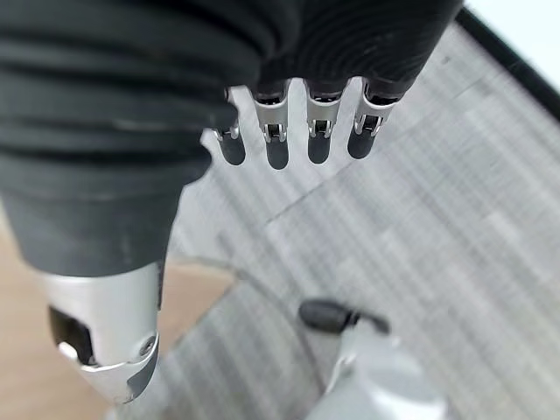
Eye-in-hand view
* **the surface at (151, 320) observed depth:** 121 millimetres.
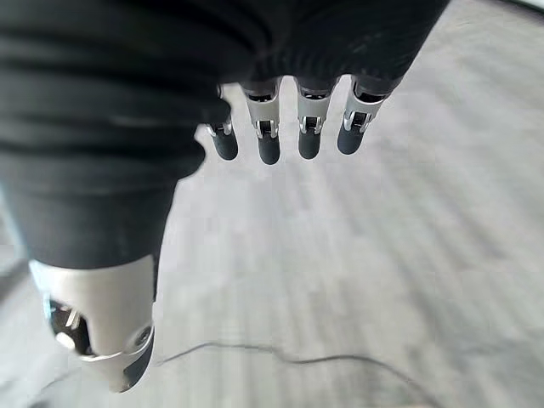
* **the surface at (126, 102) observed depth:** 44 millimetres.
